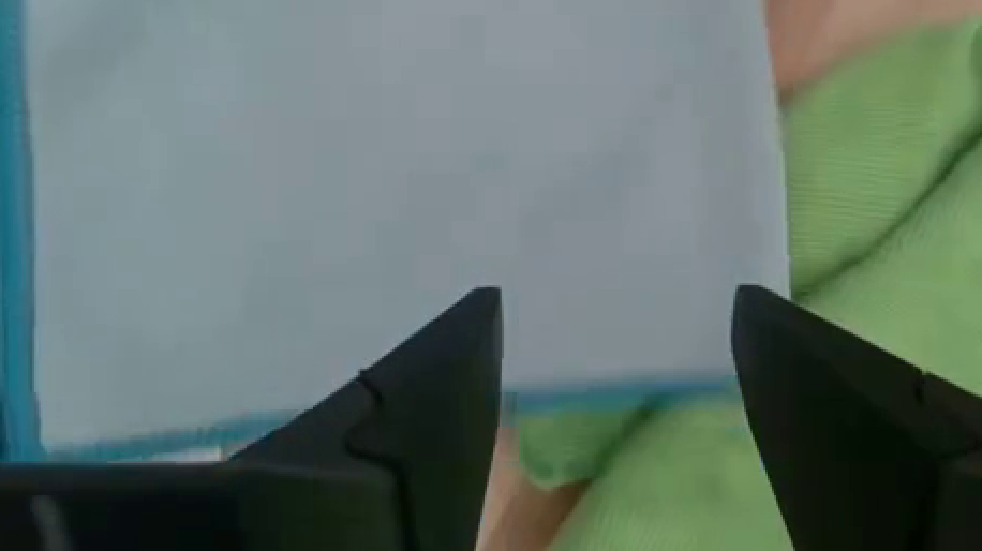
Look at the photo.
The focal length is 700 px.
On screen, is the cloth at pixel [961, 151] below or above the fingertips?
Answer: In the image, the cloth at pixel [961, 151] is above the fingertips.
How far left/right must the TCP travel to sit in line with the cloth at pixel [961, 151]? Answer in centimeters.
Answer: Probably 11.4 cm right.
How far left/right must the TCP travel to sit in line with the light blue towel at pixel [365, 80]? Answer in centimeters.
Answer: Probably 6.0 cm left.
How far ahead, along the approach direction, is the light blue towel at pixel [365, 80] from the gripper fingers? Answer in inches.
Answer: 3.2 in more.
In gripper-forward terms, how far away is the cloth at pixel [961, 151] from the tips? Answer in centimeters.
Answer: 10.9 cm ahead.
